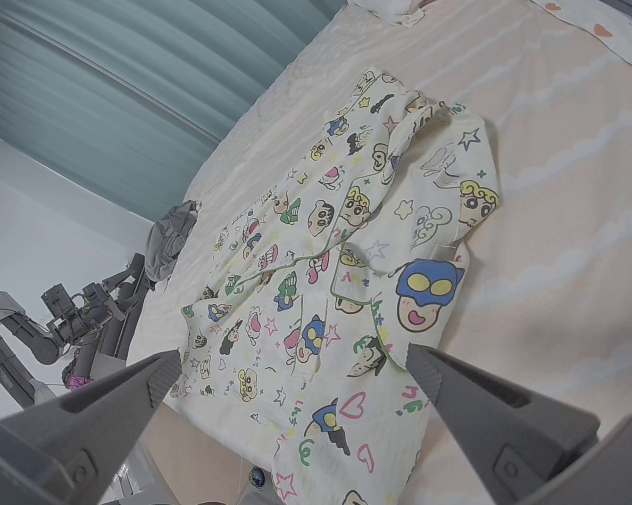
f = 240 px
Of the pair the point at (x=216, y=303) and the point at (x=256, y=212), the one farther out is the point at (x=256, y=212).
Measured from the camera, the point at (x=232, y=46) is 1.108 m away.
Looking at the point at (x=136, y=234) and the point at (x=119, y=157), what sits nearer the lens is the point at (x=119, y=157).
